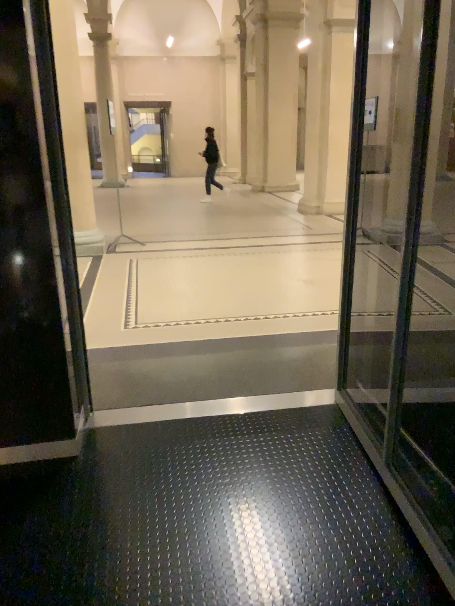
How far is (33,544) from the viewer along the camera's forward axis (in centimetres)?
184

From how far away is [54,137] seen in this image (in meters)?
2.26

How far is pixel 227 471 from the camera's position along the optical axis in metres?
2.21

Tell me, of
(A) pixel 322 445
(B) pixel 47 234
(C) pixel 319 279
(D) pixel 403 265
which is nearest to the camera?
(D) pixel 403 265

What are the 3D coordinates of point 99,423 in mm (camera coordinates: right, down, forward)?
(-638, 641, 2545)

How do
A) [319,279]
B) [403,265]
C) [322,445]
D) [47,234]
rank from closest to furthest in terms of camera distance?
1. [403,265]
2. [47,234]
3. [322,445]
4. [319,279]

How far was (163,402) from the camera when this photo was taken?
2.76 metres

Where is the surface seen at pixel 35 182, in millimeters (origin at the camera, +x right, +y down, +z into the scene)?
(-760, -454, 2016)

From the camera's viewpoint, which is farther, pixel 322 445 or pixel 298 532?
pixel 322 445

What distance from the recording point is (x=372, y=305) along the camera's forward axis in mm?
4230

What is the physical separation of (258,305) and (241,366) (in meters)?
1.16

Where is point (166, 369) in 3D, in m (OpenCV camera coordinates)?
(-0.38, 0.46, 3.18)

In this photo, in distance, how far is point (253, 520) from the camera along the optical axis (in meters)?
1.94

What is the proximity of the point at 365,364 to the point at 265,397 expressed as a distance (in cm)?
68

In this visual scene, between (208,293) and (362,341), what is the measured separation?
63.6 inches

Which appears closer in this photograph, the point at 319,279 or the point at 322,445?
the point at 322,445

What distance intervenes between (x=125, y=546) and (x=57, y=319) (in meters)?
0.91

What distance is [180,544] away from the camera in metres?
1.84

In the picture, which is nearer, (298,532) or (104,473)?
(298,532)

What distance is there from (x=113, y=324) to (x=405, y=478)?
2.51 metres

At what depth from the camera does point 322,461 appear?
2262 millimetres

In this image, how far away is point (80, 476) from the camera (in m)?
2.19

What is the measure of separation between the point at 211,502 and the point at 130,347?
64.9 inches
